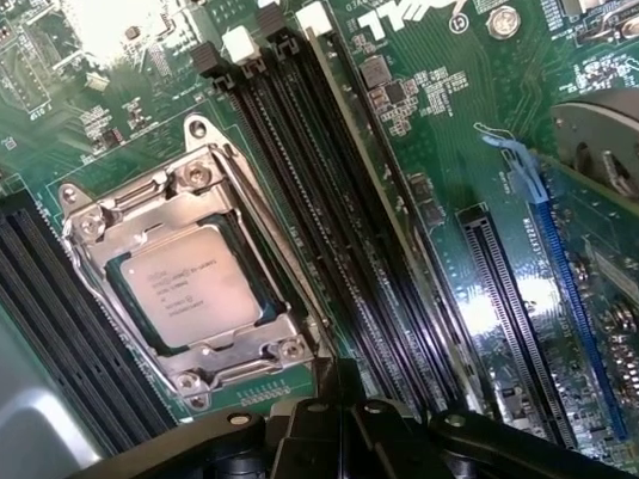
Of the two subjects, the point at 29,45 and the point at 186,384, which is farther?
the point at 186,384

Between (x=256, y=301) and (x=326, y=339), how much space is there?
0.03 meters

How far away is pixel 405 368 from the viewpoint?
16.6cm

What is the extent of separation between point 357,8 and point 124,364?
0.15 meters

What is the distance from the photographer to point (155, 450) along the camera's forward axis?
0.09 metres

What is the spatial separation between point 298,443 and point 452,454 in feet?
0.10

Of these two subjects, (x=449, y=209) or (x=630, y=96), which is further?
(x=449, y=209)

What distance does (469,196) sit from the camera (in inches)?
5.72

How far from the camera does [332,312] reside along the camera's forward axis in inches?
6.51

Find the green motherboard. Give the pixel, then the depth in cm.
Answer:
(417,116), 13.9 cm

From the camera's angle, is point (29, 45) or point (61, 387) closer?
point (29, 45)

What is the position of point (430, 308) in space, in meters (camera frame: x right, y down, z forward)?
(0.036, 0.023, 0.157)

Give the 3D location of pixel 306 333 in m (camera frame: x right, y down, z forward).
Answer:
(-0.005, 0.033, 0.167)

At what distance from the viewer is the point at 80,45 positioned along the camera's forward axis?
144 millimetres

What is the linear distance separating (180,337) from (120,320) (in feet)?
0.09

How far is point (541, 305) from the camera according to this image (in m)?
0.16

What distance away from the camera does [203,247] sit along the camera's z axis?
15.4 centimetres

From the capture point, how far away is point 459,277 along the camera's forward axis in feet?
0.51
